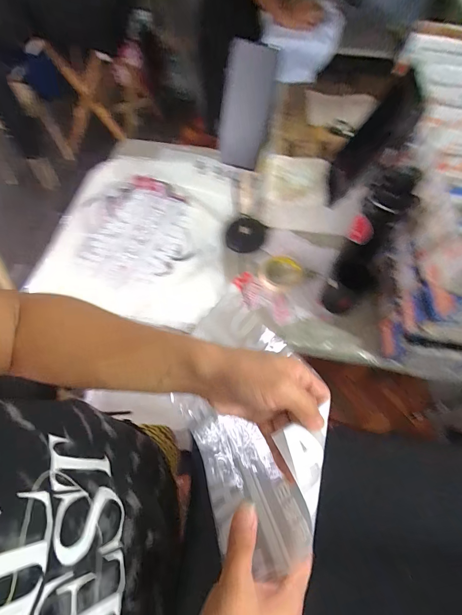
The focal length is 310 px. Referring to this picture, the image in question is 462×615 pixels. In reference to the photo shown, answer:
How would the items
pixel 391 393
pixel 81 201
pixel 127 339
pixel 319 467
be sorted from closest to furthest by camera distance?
1. pixel 319 467
2. pixel 127 339
3. pixel 81 201
4. pixel 391 393

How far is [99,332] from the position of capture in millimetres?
291

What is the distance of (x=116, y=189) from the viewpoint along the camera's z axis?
2.757ft

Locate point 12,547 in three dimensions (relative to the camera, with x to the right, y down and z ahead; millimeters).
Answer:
(-116, 127, 161)

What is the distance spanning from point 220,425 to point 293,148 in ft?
2.713

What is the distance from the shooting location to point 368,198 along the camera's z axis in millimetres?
537

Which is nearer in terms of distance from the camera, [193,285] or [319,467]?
[319,467]

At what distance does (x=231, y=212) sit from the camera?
0.799m

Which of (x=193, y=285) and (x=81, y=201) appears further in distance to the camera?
(x=81, y=201)

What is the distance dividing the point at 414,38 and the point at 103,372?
78.8 cm

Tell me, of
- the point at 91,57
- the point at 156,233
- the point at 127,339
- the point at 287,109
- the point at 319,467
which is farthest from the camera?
the point at 91,57

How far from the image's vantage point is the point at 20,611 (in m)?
0.163

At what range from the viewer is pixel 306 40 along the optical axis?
1.107 m

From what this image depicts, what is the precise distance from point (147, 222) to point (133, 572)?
0.698 meters

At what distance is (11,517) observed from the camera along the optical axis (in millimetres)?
166

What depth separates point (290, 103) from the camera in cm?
120.4

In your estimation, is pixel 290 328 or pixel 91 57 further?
pixel 91 57

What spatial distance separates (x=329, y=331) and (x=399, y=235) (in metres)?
0.235

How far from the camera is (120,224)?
0.776 metres

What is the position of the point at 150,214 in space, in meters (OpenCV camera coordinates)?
(-0.211, -0.243, 0.799)

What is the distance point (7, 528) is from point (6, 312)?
17.3 centimetres

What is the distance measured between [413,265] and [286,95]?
0.999m

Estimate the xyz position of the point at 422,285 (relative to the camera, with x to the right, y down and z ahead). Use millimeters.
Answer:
(326, -37, 520)
